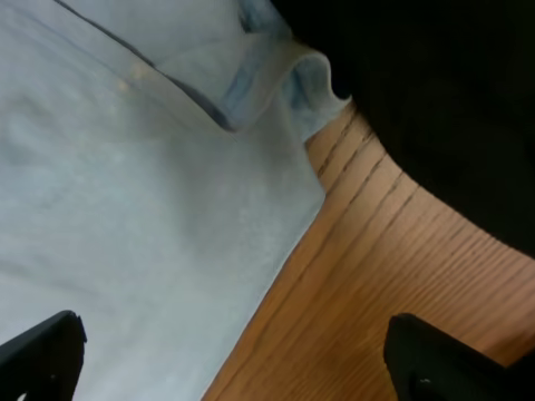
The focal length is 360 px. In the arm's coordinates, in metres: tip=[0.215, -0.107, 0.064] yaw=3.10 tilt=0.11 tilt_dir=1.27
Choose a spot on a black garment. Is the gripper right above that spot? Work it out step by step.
Black garment: at (464, 71)
Spot straight below the gripper: (239, 196)
Error right in the image ~ 0.077 m
Error up in the image ~ 0.053 m
Image right, in the arm's axes = (cos(yaw), sin(yaw)) = (cos(3.10), sin(3.10)) = (-0.999, 0.042)
Image up, in the arm's axes = (-sin(yaw), cos(yaw)) = (-0.042, -0.999)
Move = error right * image right + error up * image up = 0.077 * (-0.999, 0.042) + 0.053 * (-0.042, -0.999) = (-0.079, -0.050) m
New position = tip + move = (0.215, -0.107) + (-0.079, -0.050) = (0.136, -0.157) m
Length of the move = sqrt((-0.079)**2 + (-0.050)**2) = 0.093 m
Lined up (within 0.02 m)? 0.093 >= 0.02, so no
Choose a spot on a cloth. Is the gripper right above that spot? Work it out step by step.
Cloth: at (87, 201)
Spot straight below the gripper: (239, 196)
Error right in the image ~ -0.068 m
Error up in the image ~ -0.004 m
Image right, in the arm's axes = (cos(yaw), sin(yaw)) = (cos(3.10), sin(3.10)) = (-0.999, 0.042)
Image up, in the arm's axes = (-sin(yaw), cos(yaw)) = (-0.042, -0.999)
Move = error right * image right + error up * image up = -0.068 * (-0.999, 0.042) + (-0.004) * (-0.042, -0.999) = (0.068, 0.001) m
New position = tip + move = (0.215, -0.107) + (0.068, 0.001) = (0.283, -0.106) m
Length of the move = sqrt(0.068**2 + 0.001**2) = 0.068 m
Lined up (within 0.02 m)? 0.068 >= 0.02, so no
